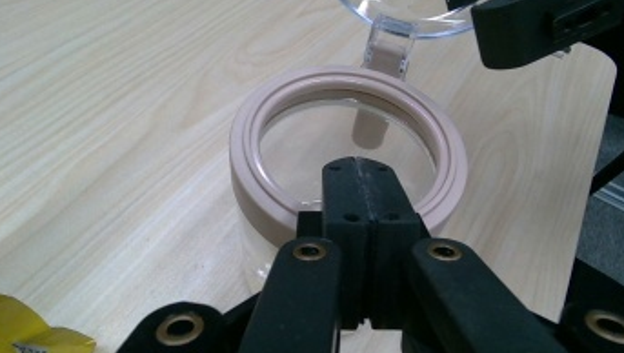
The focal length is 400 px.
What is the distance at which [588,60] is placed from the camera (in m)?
0.35

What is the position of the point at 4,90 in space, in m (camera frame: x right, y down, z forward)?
(-0.201, -0.056, 0.267)

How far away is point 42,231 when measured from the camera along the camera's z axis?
0.21 metres

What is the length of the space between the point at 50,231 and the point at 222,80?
5.79 inches

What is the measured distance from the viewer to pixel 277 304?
6.1cm

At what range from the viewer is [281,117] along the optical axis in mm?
144

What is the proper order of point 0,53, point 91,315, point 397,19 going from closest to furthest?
1. point 397,19
2. point 91,315
3. point 0,53

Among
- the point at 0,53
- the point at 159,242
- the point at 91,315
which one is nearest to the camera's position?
the point at 91,315

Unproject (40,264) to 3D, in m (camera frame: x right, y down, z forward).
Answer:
(-0.132, 0.043, 0.195)

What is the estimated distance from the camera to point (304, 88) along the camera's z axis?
0.14m

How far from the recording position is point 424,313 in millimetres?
72

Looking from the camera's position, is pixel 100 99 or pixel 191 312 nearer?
pixel 191 312

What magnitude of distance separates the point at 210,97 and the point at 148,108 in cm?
4.1

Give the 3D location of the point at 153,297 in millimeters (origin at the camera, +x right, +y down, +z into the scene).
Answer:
(-76, 58, 190)

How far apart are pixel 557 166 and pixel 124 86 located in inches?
11.97

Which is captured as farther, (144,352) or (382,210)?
(382,210)

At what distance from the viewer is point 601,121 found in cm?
30.0

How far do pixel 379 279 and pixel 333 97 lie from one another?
0.297 feet

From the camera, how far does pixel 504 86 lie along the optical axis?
317 mm

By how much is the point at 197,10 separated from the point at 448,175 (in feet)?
0.99

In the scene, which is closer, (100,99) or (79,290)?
(79,290)

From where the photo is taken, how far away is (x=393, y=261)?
80 mm

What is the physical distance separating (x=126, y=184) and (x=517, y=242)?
229mm
